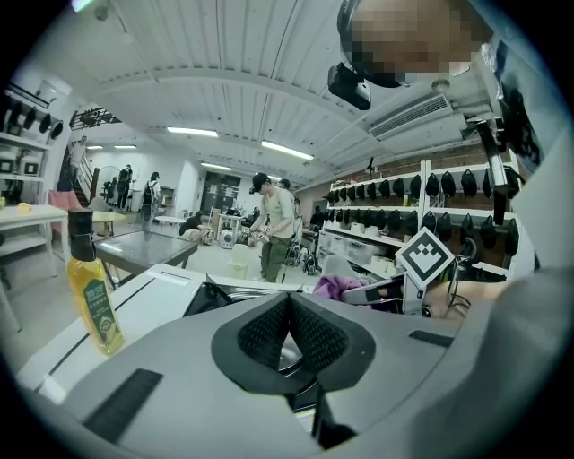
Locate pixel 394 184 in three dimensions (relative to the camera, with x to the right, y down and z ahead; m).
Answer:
(1.429, -0.568, 1.482)

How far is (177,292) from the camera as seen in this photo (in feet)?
0.907

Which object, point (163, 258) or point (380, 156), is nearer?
point (163, 258)

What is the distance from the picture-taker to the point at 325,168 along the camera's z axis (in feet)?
13.108

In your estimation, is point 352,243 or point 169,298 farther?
point 352,243

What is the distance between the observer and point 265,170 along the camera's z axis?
476.7 centimetres

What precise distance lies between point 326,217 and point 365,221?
3.741 ft

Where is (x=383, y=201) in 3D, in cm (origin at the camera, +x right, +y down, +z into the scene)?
(160.3, -42.5, 195.0)

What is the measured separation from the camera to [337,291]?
0.754ft

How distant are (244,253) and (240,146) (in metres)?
3.543

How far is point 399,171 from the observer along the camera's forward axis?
6.671 feet

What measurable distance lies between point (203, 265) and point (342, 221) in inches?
103.67

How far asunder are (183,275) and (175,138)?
5.001 meters

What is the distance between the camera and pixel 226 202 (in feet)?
15.046

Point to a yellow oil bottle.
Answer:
(91,295)

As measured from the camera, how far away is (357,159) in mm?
3172

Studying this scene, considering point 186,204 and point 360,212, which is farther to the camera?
point 186,204

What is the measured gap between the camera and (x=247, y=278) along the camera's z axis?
2034 mm
